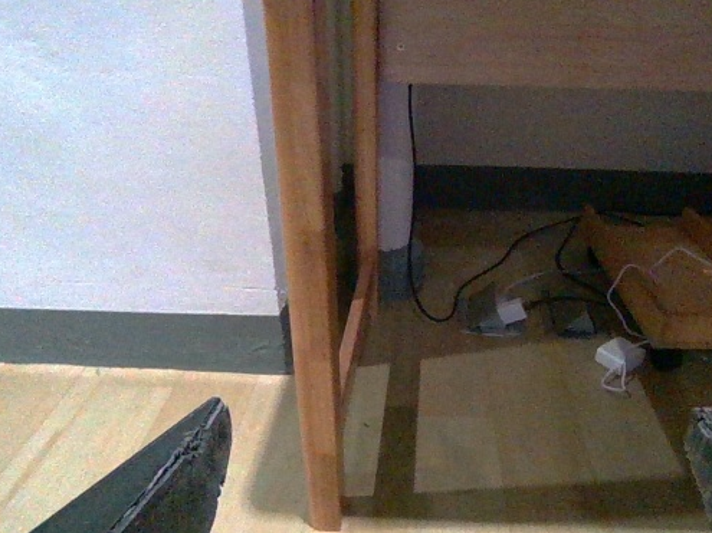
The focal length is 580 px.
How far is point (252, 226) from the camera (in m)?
0.790
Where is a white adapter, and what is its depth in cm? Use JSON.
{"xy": [619, 355], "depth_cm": 94.5}
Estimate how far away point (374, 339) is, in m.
1.009
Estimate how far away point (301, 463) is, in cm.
76.7
